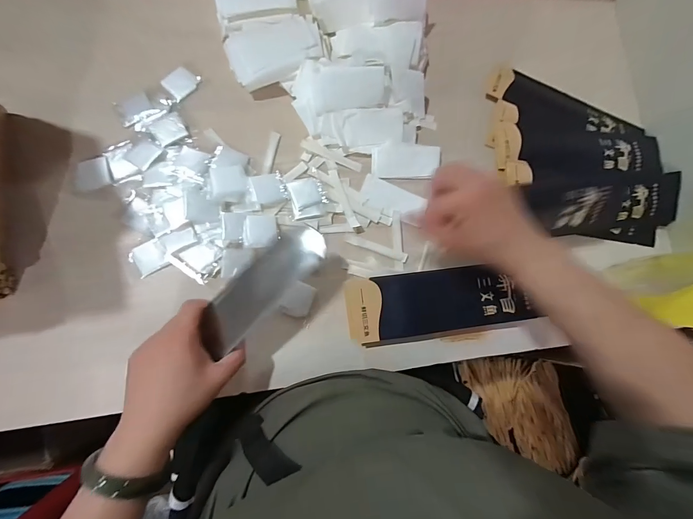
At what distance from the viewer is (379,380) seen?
37.0 cm

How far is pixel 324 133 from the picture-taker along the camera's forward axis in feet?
1.383

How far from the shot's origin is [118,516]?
0.259 metres

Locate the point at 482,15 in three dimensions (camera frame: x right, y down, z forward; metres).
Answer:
(0.244, -0.438, 0.549)

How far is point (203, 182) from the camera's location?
40.0 cm

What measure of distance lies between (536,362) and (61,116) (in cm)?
99.8

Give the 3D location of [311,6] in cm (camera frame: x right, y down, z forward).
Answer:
(-5.0, -36.5, 43.9)

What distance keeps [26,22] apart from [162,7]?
199 millimetres

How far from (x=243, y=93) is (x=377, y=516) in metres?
0.499

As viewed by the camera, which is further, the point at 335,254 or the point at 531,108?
the point at 531,108

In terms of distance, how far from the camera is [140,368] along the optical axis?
0.296 m

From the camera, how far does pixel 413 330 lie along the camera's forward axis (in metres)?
0.404

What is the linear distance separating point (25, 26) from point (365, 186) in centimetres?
54.0

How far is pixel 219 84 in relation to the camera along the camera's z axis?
435 millimetres

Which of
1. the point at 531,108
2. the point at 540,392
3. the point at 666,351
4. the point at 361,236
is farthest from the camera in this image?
the point at 540,392

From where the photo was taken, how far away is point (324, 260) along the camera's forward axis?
41.5cm

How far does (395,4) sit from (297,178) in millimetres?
285

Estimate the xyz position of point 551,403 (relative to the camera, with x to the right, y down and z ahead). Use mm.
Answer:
(475, 334, 707)

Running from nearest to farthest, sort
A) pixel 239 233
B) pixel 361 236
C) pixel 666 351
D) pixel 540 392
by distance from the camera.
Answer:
1. pixel 666 351
2. pixel 239 233
3. pixel 361 236
4. pixel 540 392

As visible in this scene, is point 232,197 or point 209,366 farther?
point 232,197

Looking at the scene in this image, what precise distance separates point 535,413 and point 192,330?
0.814m

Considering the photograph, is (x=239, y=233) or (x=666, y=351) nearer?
(x=666, y=351)

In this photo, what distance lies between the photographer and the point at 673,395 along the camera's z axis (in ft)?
0.769
